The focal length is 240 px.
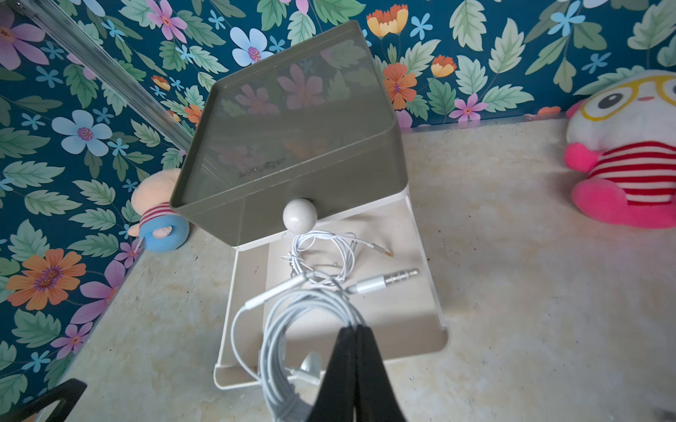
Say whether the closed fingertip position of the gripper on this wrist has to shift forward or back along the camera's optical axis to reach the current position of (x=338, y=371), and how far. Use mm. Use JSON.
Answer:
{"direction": "back", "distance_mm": 26}

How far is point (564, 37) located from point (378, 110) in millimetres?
343

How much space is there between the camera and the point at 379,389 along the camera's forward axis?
6.4 centimetres

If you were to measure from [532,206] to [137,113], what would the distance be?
0.855 metres

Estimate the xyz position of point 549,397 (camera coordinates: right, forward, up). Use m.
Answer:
(0.193, 0.228, -0.173)

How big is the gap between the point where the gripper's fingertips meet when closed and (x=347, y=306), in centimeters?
1.2

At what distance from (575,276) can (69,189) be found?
87.4 cm

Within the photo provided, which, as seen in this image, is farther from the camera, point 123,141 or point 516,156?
point 123,141

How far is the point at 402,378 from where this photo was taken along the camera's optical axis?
0.881ft

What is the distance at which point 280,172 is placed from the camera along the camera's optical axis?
17.3cm

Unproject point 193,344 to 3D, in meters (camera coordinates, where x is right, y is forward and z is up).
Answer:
(-0.242, 0.366, -0.201)

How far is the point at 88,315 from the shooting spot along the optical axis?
51.4 centimetres

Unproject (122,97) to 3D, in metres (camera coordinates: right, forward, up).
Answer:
(-0.541, 0.563, 0.241)

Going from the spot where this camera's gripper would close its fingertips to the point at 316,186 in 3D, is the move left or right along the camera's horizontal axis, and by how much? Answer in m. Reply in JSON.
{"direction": "left", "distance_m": 0.026}

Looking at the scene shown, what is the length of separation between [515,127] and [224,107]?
439mm

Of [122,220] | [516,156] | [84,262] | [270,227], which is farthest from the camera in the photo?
[122,220]

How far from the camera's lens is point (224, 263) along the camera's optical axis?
42.8cm

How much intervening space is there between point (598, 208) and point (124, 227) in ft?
2.893

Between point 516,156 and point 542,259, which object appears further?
point 516,156

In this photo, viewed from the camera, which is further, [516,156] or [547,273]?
[516,156]

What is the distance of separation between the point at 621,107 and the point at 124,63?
860mm

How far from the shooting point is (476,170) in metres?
0.377

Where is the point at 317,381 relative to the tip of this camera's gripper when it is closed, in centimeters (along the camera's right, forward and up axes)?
(-2.0, 5.3, -5.2)

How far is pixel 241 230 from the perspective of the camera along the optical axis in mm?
224

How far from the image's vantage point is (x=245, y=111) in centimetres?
25.3

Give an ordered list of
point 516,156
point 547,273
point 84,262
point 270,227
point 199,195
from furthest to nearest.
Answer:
1. point 84,262
2. point 516,156
3. point 547,273
4. point 270,227
5. point 199,195

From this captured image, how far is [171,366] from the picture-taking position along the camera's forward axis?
361 millimetres
